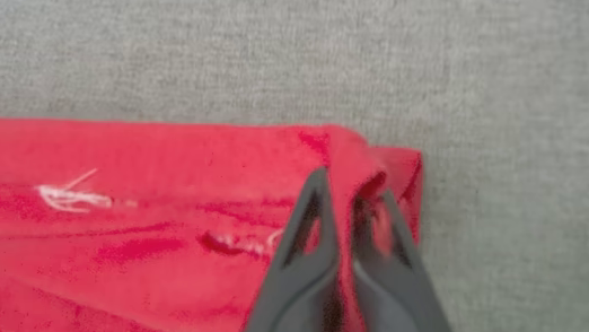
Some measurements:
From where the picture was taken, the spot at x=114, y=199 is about 0.17 m away.
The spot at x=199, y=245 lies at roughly 0.17 m from the camera.
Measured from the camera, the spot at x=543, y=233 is 0.14 m away.
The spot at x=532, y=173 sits 0.14 m from the camera.
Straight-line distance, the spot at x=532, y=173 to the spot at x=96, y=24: 0.16 m.
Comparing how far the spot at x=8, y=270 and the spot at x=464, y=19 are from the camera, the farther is the spot at x=8, y=270.
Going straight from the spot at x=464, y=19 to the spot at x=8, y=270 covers 0.17 m.
